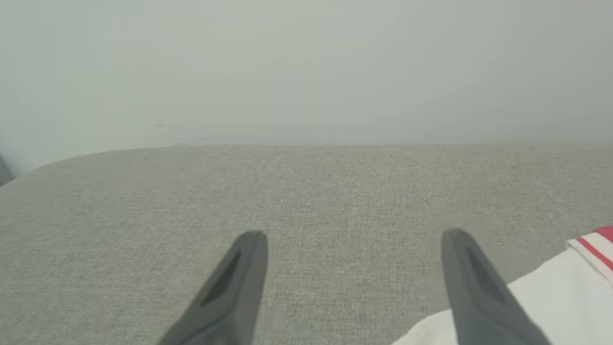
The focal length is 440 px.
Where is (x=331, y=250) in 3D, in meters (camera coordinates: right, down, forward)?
(0.014, 0.044, 0.251)

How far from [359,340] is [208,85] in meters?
0.481

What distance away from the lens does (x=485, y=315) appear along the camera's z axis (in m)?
0.073

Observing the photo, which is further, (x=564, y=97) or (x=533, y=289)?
(x=564, y=97)

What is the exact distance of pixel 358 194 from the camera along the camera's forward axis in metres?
0.306

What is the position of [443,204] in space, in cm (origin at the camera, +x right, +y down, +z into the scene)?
(8.9, 2.0, 28.1)

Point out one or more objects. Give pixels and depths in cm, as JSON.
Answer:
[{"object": "pale plain wall", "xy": [382, 19], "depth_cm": 51.8}]

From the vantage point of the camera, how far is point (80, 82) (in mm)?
647

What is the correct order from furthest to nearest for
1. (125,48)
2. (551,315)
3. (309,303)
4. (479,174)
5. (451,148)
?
(125,48) → (451,148) → (479,174) → (309,303) → (551,315)

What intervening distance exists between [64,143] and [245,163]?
44.4 cm

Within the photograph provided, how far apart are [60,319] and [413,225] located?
0.641 feet

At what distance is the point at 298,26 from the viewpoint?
0.545 metres

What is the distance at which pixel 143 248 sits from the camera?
279mm

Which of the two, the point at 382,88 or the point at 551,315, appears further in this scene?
the point at 382,88

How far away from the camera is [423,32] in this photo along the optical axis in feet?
1.686

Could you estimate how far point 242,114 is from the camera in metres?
0.620

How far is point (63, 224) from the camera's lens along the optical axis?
323 millimetres

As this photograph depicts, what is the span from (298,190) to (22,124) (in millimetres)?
564
